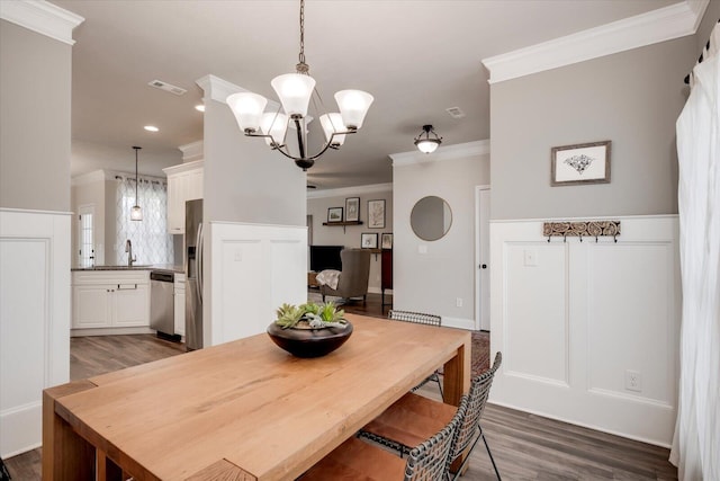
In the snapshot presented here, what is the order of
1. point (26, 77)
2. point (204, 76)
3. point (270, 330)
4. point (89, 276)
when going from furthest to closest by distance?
1. point (89, 276)
2. point (204, 76)
3. point (26, 77)
4. point (270, 330)

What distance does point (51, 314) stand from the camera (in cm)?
220

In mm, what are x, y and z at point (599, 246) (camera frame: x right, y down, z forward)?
(1606, 38, 2410)

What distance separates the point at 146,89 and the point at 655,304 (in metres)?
4.25

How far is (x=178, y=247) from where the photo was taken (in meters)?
7.49

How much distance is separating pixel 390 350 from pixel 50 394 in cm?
121

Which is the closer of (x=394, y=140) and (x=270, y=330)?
(x=270, y=330)

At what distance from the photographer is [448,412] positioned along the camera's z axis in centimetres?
168

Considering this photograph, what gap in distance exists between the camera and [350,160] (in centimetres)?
606

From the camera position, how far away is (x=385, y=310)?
21.4 ft

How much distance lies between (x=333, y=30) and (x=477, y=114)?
2.12 metres

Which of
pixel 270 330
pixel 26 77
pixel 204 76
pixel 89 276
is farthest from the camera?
pixel 89 276

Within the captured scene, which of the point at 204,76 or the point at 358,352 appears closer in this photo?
the point at 358,352

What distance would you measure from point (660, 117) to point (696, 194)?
2.52ft

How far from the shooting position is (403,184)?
5699 mm

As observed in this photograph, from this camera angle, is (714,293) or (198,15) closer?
(714,293)

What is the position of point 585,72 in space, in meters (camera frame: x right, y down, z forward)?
(1.55, -1.15, 2.47)

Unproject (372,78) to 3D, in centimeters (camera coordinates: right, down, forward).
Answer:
(11, -137, 303)

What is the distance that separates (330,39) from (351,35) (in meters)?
0.16

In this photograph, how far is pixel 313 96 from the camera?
340 centimetres

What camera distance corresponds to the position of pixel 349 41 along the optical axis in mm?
2465

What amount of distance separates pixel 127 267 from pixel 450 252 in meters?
4.55

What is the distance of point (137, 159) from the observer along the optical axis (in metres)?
5.97
